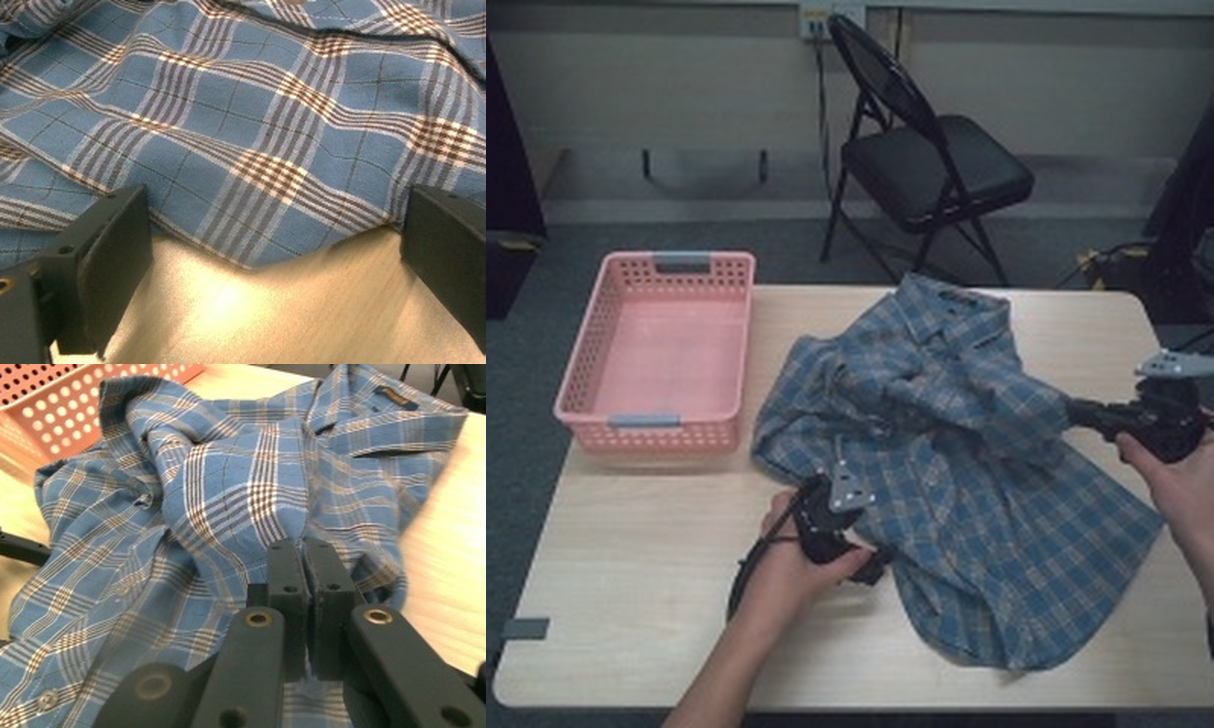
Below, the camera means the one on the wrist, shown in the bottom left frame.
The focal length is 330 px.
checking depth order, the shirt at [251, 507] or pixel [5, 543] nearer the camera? The shirt at [251, 507].
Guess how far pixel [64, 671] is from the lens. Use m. 0.221 metres.
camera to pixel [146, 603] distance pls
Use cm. 23.7 centimetres.
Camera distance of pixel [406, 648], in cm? 5.9 centimetres.
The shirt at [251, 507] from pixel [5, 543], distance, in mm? 224 millimetres.
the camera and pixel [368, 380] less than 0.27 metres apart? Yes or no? No.
